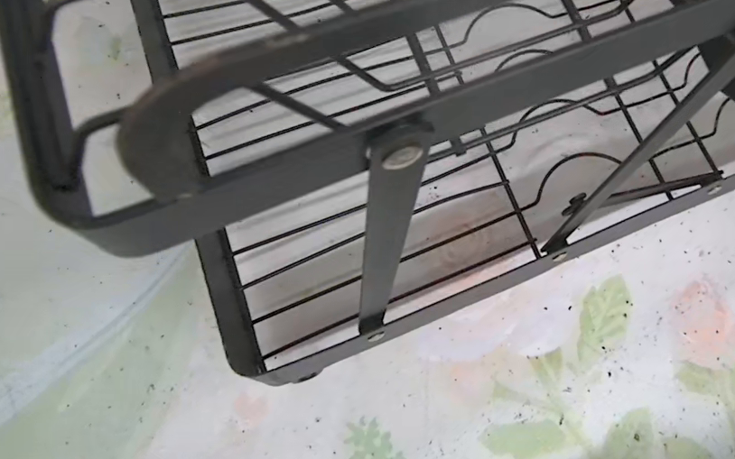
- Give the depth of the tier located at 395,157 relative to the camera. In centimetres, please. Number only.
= 12.1
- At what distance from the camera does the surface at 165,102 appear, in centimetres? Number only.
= 9.4
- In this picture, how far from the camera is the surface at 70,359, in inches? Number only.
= 13.9
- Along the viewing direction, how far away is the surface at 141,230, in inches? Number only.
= 4.6
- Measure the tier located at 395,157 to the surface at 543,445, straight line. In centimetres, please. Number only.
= 25.4
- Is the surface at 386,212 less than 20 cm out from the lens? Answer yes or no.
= yes
